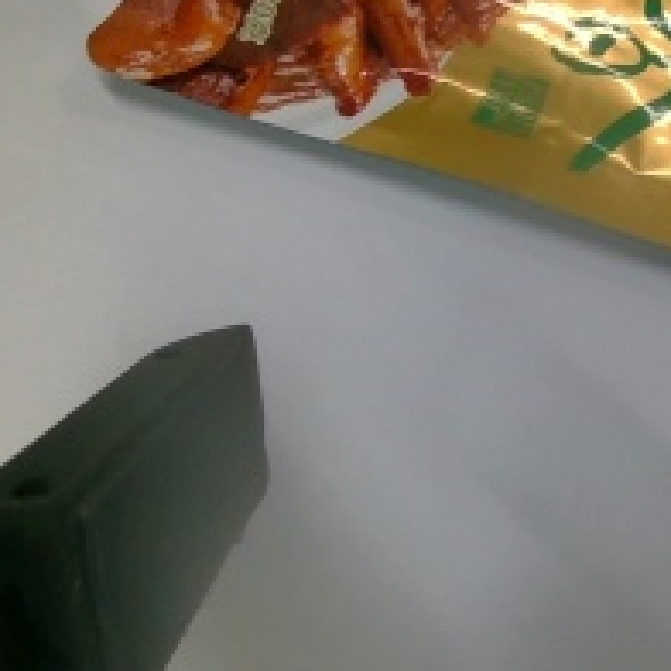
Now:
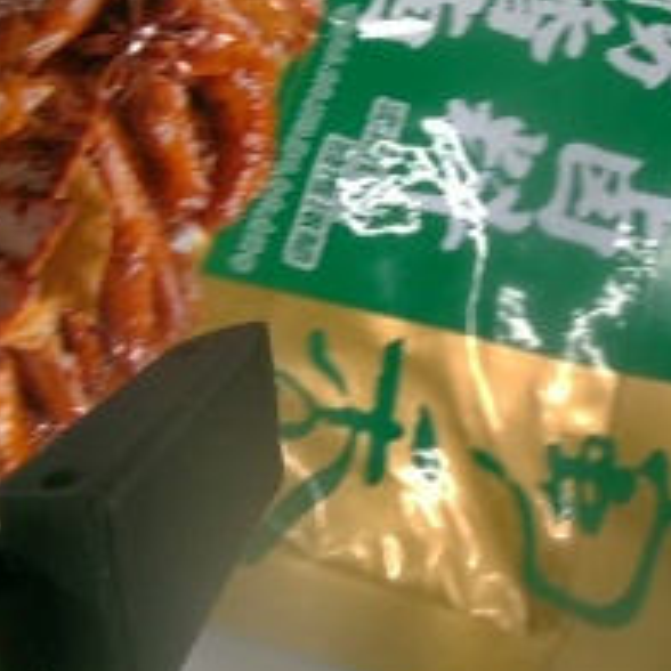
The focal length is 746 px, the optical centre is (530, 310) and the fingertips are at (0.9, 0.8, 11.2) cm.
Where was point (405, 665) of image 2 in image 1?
out of view
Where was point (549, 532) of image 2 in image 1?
out of view
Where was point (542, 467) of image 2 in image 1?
out of view
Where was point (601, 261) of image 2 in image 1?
out of view
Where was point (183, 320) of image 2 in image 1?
out of view
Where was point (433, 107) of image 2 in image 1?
out of view
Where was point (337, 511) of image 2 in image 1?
[662, 136]
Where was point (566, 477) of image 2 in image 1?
out of view
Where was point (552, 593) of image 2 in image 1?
out of view
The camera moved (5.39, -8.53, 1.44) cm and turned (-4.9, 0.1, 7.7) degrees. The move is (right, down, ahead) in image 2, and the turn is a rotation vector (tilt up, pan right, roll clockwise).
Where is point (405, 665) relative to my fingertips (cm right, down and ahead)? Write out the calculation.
In image 1: out of view, so can't triangulate
Depth by eye: about 12.4 cm
Right of the camera = (x - centre x) * depth / focal length = (405 - 530) * 12.4 / 746 = -2.1 cm
Down from the camera = (y - centre y) * depth / focal length = (665 - 310) * 12.4 / 746 = 5.9 cm
From the fingertips = (right, down, depth) - fingertips = (-2.1, 5.9, 12.4) - (0.9, 0.8, 11.2) = (-3.0, 5.1, 1.2) cm
If I closed now, would that point be between the fingertips? no
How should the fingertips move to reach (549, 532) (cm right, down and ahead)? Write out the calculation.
In image 1: out of view, so can't triangulate
Depth by eye: about 12.3 cm
Right of the camera = (x - centre x) * depth / focal length = (549 - 530) * 12.3 / 746 = 0.3 cm
Down from the camera = (y - centre y) * depth / focal length = (532 - 310) * 12.3 / 746 = 3.7 cm
From the fingertips = (right, down, depth) - fingertips = (0.3, 3.7, 12.3) - (0.9, 0.8, 11.2) = (-0.6, 2.9, 1.1) cm
If I closed now, would that point be between the fingertips? no
